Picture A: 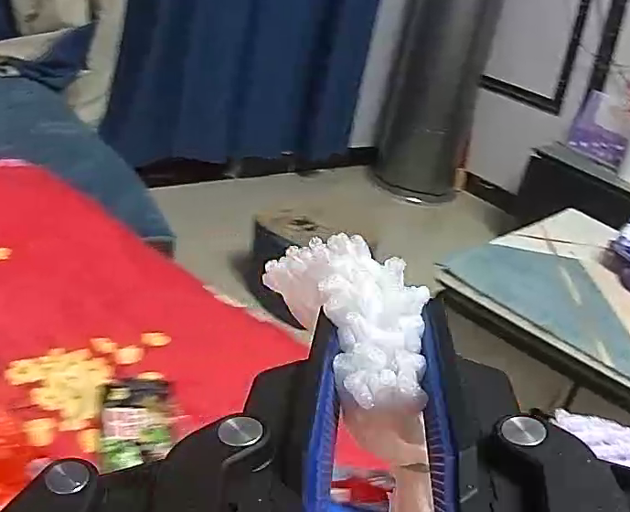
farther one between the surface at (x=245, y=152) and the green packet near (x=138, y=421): the surface at (x=245, y=152)
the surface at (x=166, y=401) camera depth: 35.1 cm
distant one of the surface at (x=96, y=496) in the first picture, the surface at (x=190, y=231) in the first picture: the surface at (x=190, y=231) in the first picture
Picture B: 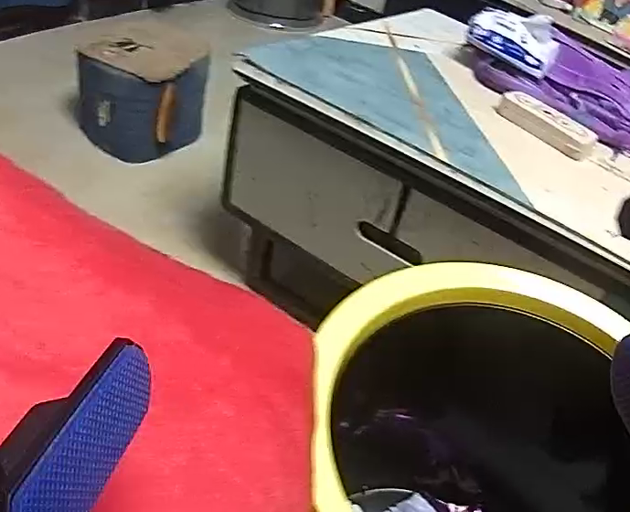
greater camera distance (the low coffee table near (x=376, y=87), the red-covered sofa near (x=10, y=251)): the low coffee table
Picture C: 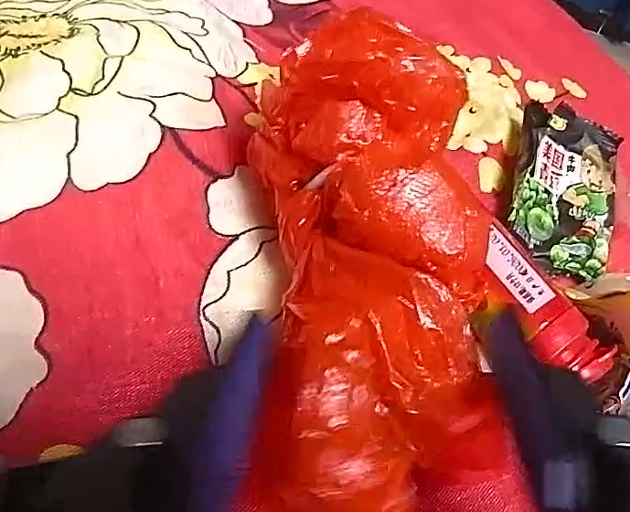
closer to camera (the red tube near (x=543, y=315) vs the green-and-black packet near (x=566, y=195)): the red tube
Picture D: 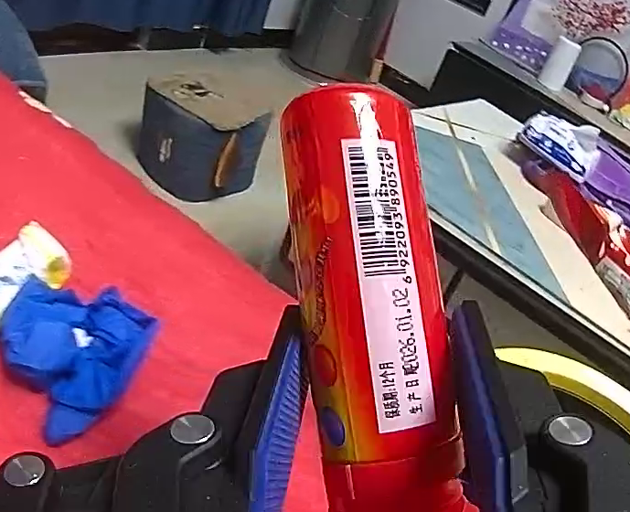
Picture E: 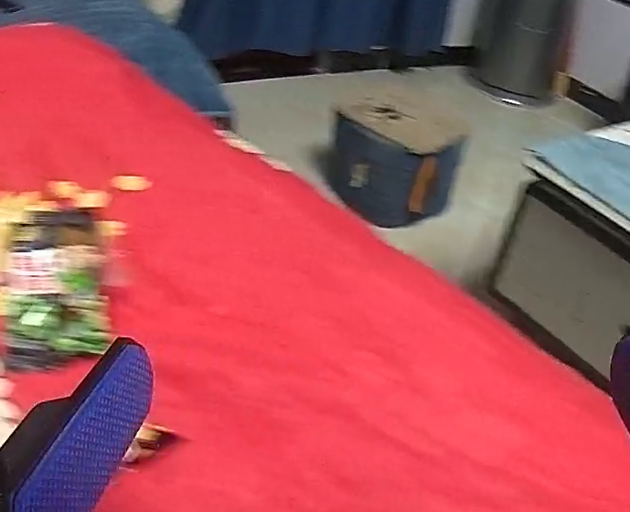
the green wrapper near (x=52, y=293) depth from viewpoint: 23.2 cm
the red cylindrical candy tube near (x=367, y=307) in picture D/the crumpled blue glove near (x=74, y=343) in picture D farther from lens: the crumpled blue glove
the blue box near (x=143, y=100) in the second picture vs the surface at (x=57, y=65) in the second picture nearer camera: the blue box near (x=143, y=100) in the second picture
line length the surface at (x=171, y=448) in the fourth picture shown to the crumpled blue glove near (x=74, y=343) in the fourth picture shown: 16.4 cm
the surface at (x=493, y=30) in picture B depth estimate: 90.2 cm
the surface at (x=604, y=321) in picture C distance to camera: 17.1 cm
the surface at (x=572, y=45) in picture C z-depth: 32.1 cm
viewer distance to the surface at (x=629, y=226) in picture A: 107.4 cm
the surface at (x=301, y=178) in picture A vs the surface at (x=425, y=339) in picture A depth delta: 233.9 cm
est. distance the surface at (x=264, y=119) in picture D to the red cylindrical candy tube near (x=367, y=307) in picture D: 132.9 cm
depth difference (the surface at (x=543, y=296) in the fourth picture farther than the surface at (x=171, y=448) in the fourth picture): 64.5 cm
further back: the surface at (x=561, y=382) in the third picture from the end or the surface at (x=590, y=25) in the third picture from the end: the surface at (x=590, y=25) in the third picture from the end
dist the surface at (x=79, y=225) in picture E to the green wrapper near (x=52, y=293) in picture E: 3.8 cm
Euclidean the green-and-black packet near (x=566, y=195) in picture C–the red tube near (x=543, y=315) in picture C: 7.5 cm
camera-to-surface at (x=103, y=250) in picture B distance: 23.6 cm
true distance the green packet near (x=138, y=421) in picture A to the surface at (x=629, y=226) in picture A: 109.0 cm
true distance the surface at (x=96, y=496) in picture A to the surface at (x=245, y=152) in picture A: 218.9 cm
